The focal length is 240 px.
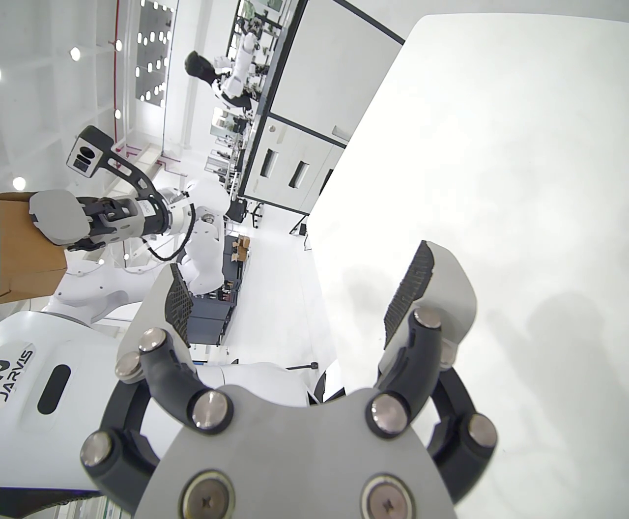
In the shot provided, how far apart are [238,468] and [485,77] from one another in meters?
0.48

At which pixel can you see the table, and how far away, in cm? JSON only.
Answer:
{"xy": [492, 172], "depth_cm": 28.3}

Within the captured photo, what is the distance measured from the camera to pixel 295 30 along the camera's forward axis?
64.4 centimetres

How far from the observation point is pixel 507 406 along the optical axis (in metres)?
0.21

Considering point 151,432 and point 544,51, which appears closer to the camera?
point 544,51

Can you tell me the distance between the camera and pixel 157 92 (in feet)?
18.05

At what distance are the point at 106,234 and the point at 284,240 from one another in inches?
104.42

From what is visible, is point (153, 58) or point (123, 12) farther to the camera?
point (153, 58)

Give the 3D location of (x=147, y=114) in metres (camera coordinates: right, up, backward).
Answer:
(-4.009, 3.376, -5.695)

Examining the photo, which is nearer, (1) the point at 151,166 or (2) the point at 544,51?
(2) the point at 544,51

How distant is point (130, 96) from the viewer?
5292mm

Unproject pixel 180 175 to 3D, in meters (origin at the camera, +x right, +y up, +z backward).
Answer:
(-3.367, 1.952, -6.172)

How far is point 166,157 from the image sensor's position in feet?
20.25

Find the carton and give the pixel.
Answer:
(24, 250)

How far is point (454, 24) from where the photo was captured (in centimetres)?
38.0

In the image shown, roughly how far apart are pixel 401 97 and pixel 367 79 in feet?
1.20

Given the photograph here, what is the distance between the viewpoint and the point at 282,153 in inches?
35.28

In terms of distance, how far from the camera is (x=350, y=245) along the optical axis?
0.54m

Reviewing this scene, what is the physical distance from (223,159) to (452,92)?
6.23 meters
